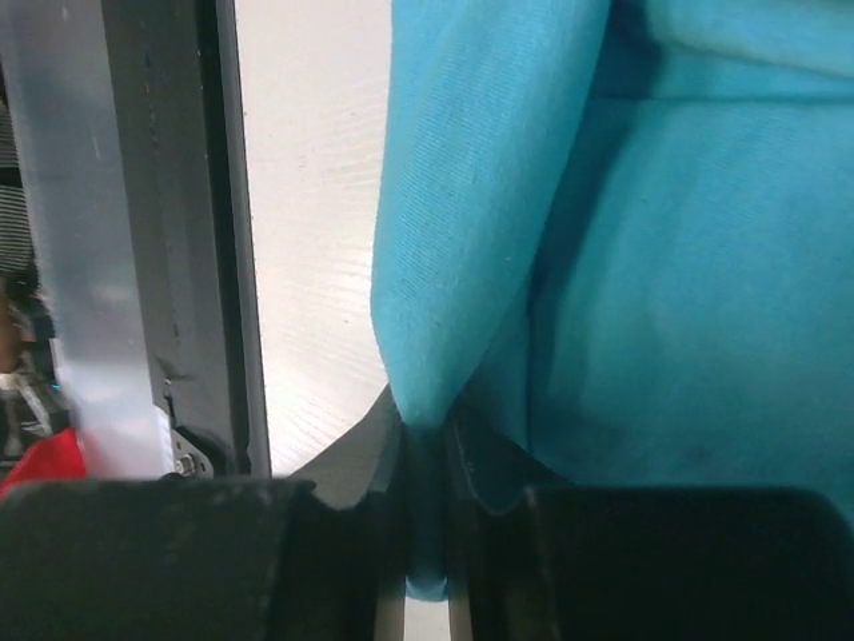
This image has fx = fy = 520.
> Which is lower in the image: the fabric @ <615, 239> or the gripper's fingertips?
In the image, the gripper's fingertips appear lower than the fabric @ <615, 239>.
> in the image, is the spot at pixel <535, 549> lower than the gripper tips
Yes.
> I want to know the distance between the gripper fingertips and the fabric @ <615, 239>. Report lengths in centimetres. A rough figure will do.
7 cm in a straight line.
